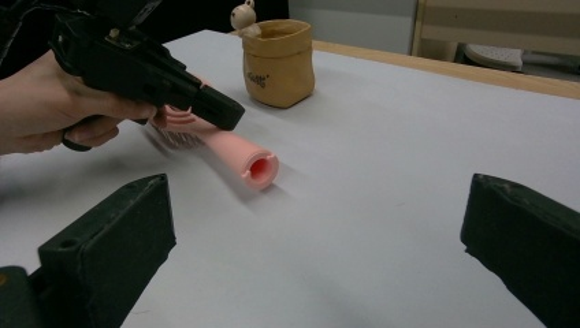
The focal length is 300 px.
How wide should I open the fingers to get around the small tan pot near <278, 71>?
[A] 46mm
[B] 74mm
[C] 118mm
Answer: [B] 74mm
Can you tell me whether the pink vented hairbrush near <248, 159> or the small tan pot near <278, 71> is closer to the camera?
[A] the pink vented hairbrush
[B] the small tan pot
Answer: [A] the pink vented hairbrush
